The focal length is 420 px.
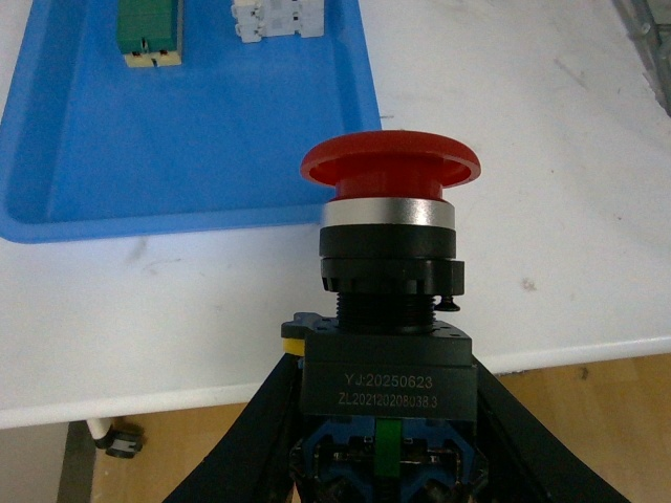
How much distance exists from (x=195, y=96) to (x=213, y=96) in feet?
0.047

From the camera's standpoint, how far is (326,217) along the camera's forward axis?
84 mm

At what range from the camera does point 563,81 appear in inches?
14.57

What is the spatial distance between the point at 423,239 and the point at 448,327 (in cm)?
1.9

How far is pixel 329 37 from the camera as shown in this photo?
14.52 inches

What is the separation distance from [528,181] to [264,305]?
22.4 cm

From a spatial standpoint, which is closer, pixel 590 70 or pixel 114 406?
pixel 114 406

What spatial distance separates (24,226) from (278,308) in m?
0.166

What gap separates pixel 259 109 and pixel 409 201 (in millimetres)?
292

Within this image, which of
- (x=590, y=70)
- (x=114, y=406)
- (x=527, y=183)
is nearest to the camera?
(x=114, y=406)

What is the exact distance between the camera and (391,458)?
0.072 metres

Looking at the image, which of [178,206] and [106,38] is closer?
[178,206]

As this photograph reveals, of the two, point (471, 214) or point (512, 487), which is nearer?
point (512, 487)

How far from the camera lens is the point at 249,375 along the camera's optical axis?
0.852ft

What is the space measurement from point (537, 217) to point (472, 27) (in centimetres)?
20.3

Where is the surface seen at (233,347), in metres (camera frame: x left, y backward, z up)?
(0.065, -0.266, -0.057)

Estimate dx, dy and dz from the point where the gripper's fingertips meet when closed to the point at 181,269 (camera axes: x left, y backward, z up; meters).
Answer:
(0.114, -0.184, 0.013)

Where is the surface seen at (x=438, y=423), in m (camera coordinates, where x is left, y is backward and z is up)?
(-0.018, -0.073, -0.029)

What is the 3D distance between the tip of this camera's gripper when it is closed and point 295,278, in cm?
18.8

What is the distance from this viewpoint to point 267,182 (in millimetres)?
311

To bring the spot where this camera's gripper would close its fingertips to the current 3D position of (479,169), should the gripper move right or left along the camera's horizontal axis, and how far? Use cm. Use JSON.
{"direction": "right", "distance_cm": 1.9}

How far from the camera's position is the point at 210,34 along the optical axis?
366 mm

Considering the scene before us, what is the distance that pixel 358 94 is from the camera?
12.31 inches

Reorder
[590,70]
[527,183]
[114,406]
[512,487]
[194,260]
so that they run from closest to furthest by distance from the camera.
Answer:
[512,487], [114,406], [194,260], [527,183], [590,70]

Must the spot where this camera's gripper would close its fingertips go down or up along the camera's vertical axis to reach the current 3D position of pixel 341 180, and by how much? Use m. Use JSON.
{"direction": "up", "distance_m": 0.037}

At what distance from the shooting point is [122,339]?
0.265m

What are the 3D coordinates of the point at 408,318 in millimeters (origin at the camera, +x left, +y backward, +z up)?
(-13, -77, -11)
